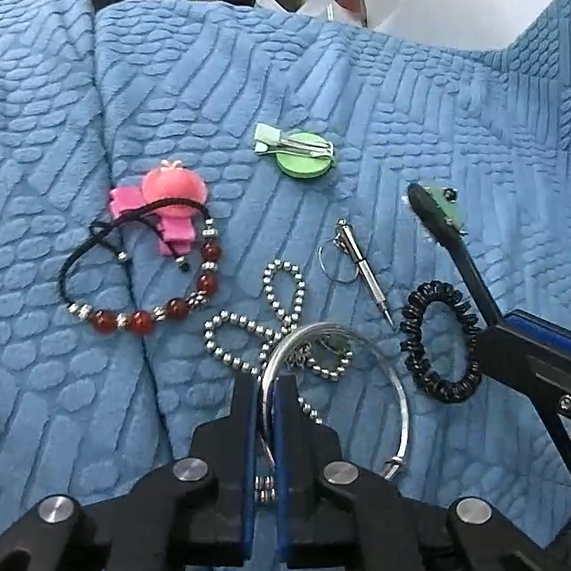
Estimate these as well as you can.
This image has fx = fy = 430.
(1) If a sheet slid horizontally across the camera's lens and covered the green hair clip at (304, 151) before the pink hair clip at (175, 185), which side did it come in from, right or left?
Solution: right
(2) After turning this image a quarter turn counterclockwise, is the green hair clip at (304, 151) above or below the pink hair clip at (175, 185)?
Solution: above
